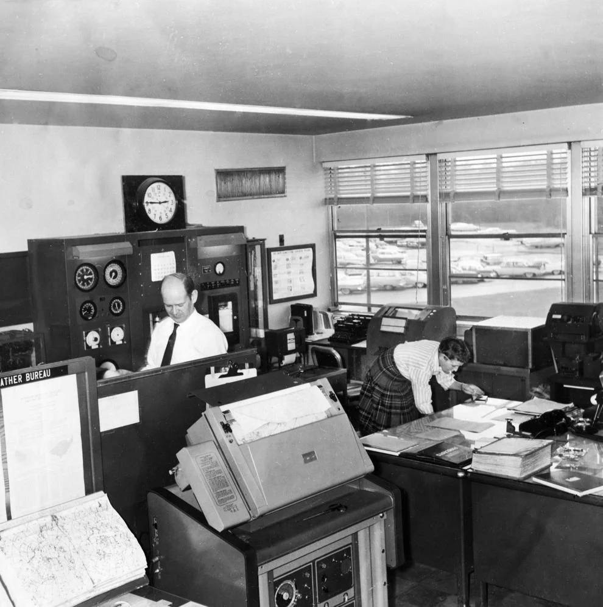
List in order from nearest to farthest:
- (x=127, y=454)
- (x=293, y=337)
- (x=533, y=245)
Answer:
(x=127, y=454) → (x=293, y=337) → (x=533, y=245)

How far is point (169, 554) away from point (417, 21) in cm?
212

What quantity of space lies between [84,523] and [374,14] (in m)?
1.91

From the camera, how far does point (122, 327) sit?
223 inches

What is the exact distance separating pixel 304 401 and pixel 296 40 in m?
1.40

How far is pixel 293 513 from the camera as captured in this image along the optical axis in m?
2.85

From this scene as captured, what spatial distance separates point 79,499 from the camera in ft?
7.86

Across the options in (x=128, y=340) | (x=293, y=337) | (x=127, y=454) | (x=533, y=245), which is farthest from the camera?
(x=533, y=245)

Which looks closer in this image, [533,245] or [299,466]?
[299,466]

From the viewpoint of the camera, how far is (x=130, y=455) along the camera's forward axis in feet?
9.46

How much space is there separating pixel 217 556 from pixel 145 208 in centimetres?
404

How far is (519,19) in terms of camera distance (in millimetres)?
2740

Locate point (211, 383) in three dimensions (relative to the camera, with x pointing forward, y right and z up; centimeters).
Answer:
(318, -37, -33)

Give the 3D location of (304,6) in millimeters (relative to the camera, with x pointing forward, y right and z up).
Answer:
(2445, 9, 952)

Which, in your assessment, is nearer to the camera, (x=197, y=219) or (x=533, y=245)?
(x=197, y=219)

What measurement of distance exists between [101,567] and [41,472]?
34cm

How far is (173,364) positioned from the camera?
304 centimetres

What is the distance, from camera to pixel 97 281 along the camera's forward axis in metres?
5.45

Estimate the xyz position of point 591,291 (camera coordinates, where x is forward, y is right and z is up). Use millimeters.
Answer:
(6277, 2383, 103)

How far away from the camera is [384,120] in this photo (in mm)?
6461

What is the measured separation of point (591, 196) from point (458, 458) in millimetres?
3299

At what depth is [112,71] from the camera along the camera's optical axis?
3467mm

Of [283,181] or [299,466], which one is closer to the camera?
[299,466]
